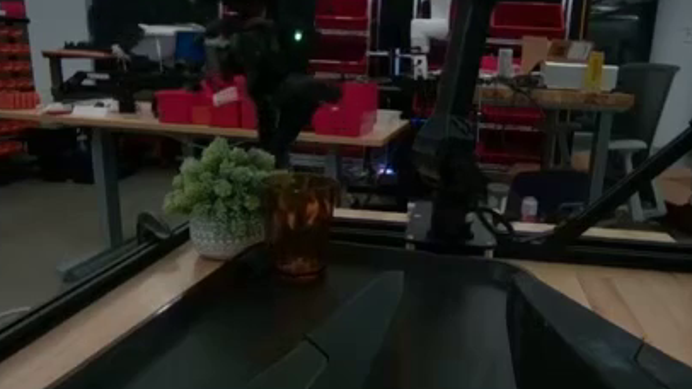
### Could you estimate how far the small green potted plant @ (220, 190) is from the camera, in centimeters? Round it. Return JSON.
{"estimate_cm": 70}

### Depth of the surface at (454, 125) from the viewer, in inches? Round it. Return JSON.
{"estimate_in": 28}

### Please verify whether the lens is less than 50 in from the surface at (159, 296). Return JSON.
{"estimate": true}

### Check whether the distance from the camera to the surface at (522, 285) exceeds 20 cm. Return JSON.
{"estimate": false}

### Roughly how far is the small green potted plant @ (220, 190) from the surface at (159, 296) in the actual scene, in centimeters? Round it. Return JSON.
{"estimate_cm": 14}

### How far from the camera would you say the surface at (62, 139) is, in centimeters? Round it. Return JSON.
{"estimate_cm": 462}

